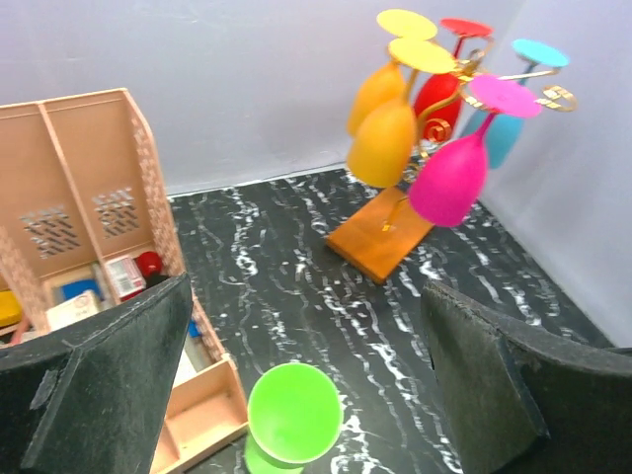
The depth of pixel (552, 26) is 68.9 centimeters.
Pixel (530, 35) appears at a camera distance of 72.8 centimeters.
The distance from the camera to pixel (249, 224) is 68.3 centimeters.
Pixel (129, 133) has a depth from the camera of 44.7 centimeters.
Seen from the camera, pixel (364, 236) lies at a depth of 68.3 centimeters.
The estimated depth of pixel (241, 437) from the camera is 46.4 centimeters.
